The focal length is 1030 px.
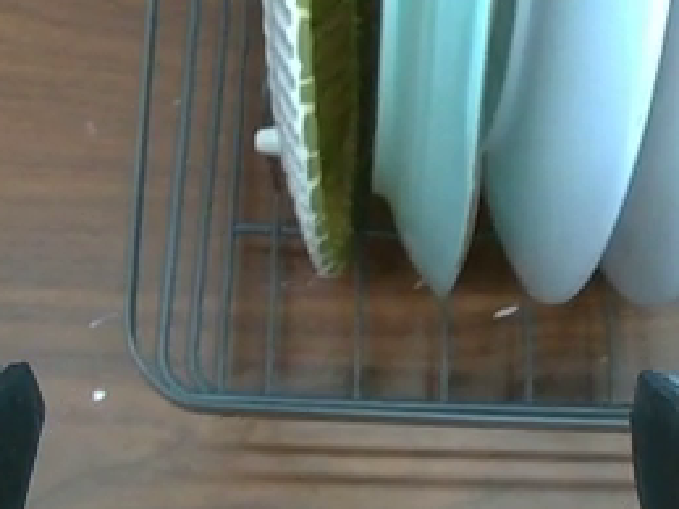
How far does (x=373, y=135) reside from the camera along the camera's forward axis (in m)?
0.30

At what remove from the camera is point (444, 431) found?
36.8 centimetres

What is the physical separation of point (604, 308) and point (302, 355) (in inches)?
4.54

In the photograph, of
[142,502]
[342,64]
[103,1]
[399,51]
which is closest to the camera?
[399,51]

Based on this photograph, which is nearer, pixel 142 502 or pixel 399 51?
pixel 399 51

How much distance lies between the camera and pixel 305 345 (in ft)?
1.23

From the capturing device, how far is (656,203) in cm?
25.7

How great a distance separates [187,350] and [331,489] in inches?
2.81

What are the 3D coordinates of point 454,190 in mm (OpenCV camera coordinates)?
(30, -16, 259)

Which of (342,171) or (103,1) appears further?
(103,1)

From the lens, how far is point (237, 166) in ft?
1.29

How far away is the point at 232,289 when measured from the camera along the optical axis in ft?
1.25

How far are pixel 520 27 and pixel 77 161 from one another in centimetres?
20.2

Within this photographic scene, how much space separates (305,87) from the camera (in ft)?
0.87

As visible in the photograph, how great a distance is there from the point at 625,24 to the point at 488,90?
0.04m

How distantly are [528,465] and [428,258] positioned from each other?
0.12m

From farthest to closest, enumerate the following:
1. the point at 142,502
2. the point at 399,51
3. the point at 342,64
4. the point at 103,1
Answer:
1. the point at 103,1
2. the point at 142,502
3. the point at 342,64
4. the point at 399,51

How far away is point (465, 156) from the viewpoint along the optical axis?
249mm

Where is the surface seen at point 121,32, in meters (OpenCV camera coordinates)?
(-0.086, -0.088, 0.410)

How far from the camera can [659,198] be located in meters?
0.26

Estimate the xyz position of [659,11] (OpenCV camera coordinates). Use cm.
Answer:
(7.2, -5.4, 22.4)

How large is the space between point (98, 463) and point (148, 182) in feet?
0.34
